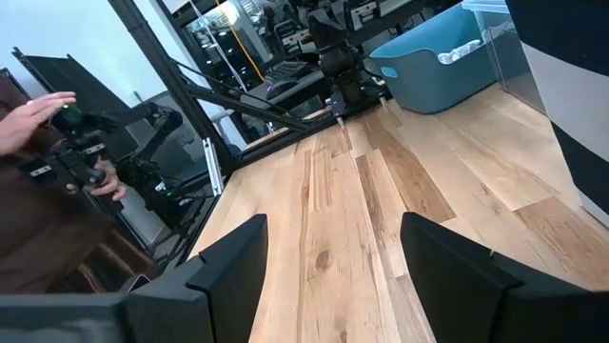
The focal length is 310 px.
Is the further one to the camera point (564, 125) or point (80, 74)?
point (80, 74)

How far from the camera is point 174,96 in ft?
2.40

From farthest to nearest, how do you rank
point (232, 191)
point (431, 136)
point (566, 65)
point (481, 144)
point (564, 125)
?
point (232, 191)
point (431, 136)
point (481, 144)
point (564, 125)
point (566, 65)

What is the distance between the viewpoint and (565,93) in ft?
0.64

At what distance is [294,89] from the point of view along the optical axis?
108.4cm

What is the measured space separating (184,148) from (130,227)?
960 millimetres

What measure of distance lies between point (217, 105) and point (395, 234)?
0.58m

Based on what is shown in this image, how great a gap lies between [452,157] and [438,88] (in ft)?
0.53

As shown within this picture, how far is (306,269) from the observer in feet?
1.17

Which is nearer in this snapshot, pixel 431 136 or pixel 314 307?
pixel 314 307

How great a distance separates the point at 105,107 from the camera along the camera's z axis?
8.595 feet

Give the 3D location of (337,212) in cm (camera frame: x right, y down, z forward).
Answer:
(3.7, 5.8, 42.5)

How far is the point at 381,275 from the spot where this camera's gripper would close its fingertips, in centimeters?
21.3

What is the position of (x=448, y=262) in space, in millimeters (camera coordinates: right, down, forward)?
(34, 23, 76)

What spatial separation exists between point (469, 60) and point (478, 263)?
1.705ft

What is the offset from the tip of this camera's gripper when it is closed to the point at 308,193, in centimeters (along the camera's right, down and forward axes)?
(-1.3, 1.9, 40.5)

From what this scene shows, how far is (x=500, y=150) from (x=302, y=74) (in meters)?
0.91

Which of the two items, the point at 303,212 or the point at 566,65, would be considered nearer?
the point at 566,65

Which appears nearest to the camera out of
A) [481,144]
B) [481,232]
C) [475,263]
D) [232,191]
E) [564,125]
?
[475,263]

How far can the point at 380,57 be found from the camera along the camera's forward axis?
56.3 cm

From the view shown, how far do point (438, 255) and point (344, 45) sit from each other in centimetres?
65.9

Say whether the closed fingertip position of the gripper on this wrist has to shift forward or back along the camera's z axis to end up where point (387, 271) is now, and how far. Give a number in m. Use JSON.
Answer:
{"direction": "forward", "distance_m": 0.189}

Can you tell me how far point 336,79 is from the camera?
710 mm

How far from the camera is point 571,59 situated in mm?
169

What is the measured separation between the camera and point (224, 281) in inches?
2.48

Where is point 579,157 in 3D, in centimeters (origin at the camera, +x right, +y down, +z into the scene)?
(19.4, -1.0, 21.9)

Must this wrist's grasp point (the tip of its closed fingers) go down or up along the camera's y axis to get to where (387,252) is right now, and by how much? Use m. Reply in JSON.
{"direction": "down", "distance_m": 0.066}
